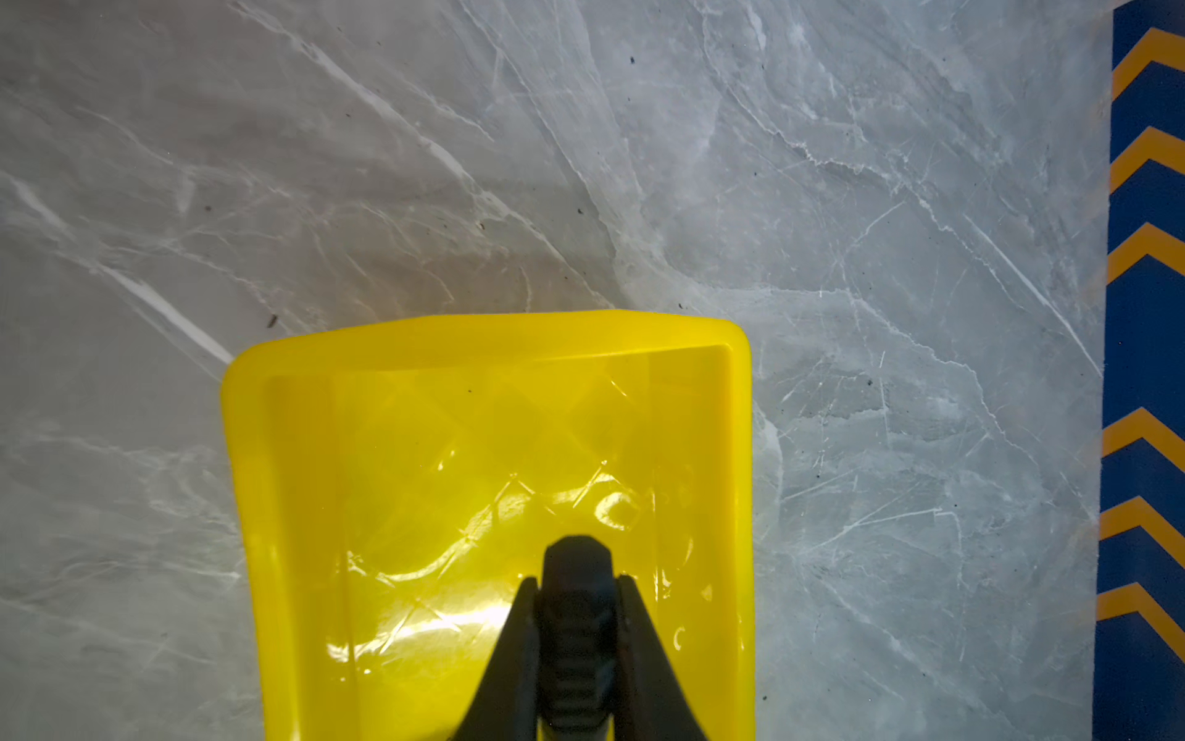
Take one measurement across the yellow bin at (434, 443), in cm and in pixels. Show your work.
True size ≈ 17.7 cm
Opposite edges: (243, 531), (750, 524)
Size in the image = √((750 − 243)² + (531 − 524)²) = 507 px
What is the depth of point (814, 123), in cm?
26.8
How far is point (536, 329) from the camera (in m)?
0.142
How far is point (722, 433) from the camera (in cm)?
17.2
